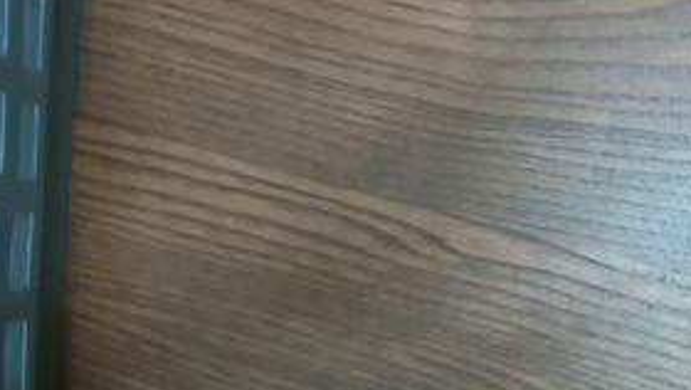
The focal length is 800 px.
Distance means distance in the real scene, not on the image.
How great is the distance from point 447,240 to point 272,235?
0.07m

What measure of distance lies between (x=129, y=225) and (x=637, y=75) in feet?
0.68

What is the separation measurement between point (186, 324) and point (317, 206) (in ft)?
0.23

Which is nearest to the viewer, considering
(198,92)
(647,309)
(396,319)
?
(647,309)

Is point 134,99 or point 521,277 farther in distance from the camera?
point 134,99

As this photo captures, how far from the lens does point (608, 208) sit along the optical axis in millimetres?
297

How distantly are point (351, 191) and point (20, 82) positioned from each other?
11.6 centimetres

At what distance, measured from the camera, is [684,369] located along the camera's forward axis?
0.939 feet

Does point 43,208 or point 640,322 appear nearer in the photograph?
point 640,322

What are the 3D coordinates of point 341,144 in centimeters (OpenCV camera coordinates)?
(0.0, -1.9, 32.2)

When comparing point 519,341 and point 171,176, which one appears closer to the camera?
point 519,341

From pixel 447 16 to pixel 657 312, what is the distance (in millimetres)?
140

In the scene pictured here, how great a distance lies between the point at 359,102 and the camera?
32.1 cm

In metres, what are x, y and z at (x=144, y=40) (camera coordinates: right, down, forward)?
(-0.076, -0.059, 0.341)

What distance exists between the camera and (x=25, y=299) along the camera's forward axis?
302 mm

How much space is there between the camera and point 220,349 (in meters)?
0.33

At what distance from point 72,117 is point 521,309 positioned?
0.628 feet

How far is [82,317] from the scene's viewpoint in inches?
13.40

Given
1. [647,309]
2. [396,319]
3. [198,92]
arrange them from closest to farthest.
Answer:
1. [647,309]
2. [396,319]
3. [198,92]

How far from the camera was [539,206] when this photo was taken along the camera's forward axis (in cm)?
30.3

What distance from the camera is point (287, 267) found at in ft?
1.06

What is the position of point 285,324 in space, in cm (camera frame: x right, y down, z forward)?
(-2.2, 5.1, 32.2)

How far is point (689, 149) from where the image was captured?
0.957 feet
